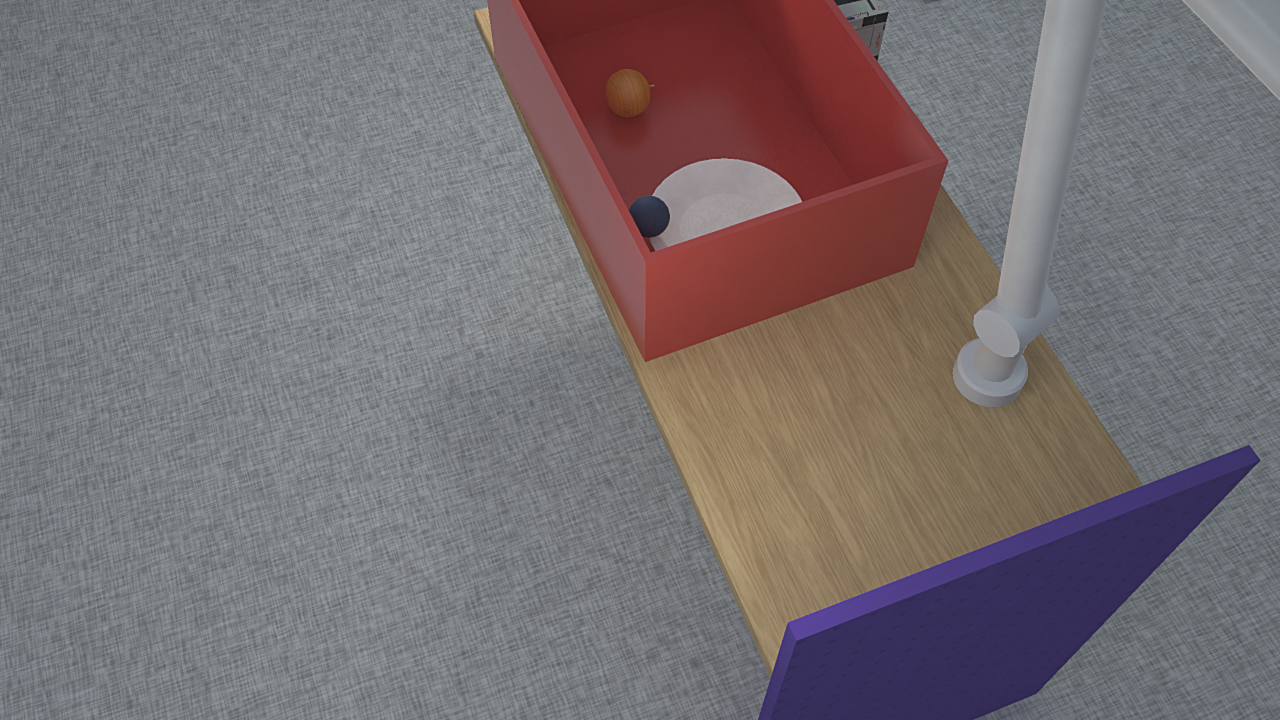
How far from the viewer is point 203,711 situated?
199.3cm

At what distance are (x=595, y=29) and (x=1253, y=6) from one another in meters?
1.122

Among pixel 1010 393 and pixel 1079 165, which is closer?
pixel 1010 393

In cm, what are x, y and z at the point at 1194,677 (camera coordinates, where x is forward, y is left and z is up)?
(202.5, -92.5, -53.0)

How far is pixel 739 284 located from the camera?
151.9cm

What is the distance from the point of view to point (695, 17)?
1916mm

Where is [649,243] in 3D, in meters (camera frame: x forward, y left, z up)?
(1.682, -0.013, 0.161)

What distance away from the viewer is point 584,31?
74.46 inches

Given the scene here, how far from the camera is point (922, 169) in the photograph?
1.471m

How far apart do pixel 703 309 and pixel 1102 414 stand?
3.628 ft

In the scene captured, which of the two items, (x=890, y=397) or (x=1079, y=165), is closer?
(x=890, y=397)

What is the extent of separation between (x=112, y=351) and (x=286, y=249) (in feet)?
1.276

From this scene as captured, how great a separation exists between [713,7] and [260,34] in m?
1.348

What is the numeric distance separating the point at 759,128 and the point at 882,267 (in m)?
0.310

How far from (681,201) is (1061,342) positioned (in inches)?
40.53

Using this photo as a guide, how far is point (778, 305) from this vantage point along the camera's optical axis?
5.256ft

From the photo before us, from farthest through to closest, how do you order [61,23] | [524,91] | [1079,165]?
[61,23]
[1079,165]
[524,91]

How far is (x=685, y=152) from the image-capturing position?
176.9 centimetres

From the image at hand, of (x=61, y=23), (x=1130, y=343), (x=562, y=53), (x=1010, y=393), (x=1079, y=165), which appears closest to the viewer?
(x=1010, y=393)

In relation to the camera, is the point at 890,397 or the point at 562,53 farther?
the point at 562,53

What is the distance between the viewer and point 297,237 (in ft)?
8.219

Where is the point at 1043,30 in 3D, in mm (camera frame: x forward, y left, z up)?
(1133, -377, 308)

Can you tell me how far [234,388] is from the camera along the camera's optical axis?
2316 mm
